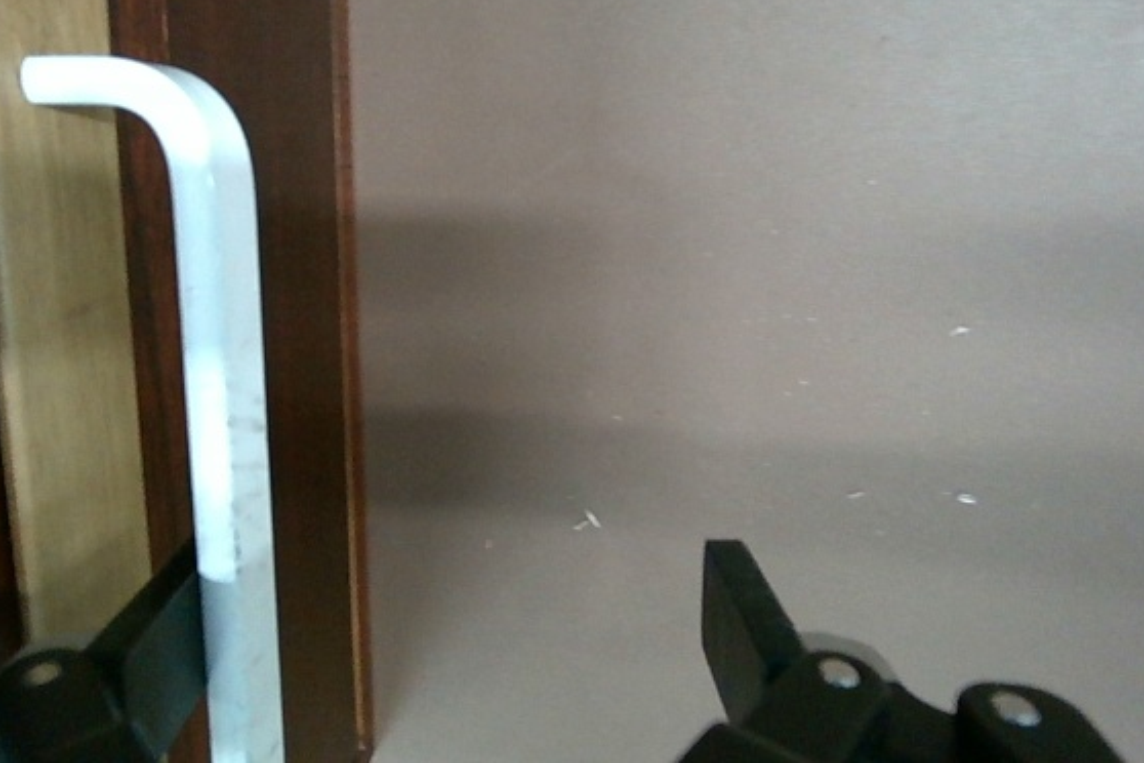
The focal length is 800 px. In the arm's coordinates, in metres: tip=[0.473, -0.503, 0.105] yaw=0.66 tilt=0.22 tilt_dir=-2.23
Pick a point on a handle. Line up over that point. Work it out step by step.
Handle: at (230, 355)
Spot straight below the gripper: (560, 412)
Offset right in the image ~ -0.028 m
Offset up in the image ~ 0.056 m
Image right, in the arm's axes = (cos(yaw), sin(yaw)) = (cos(0.66), sin(0.66)) = (0.790, 0.613)
Image up, in the arm's axes = (-sin(yaw), cos(yaw)) = (-0.613, 0.790)
Move = offset right * image right + offset up * image up = -0.028 * (0.790, 0.613) + 0.056 * (-0.613, 0.790) = (-0.056, 0.027) m
New position = tip + move = (0.473, -0.503) + (-0.056, 0.027) = (0.417, -0.476) m
Length of the move = sqrt((-0.056)**2 + 0.027**2) = 0.062 m
Lined up before moving (within 0.02 m)? 0.062 >= 0.02, so no
